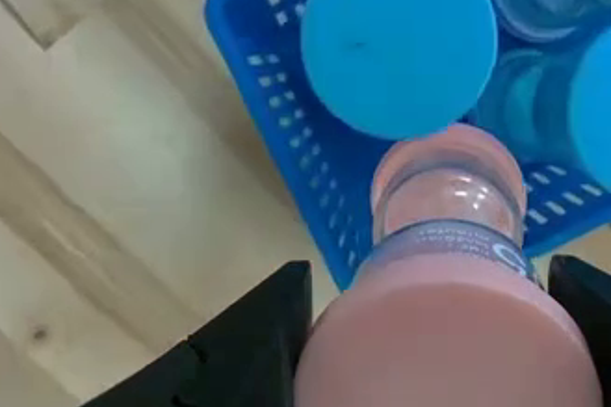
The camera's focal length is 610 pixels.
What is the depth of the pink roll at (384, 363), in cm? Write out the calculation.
Actual size ≈ 3.6 cm
Edges: (294, 399), (551, 298)
Size in the image = √((551 − 294)² + (399 − 298)²) = 276 px
Distance from the camera = focal length × actual size ÷ size in the image = 610 × 3.6 ÷ 276 = 8.0 cm
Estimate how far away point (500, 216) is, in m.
0.12
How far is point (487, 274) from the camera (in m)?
0.08
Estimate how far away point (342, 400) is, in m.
0.08
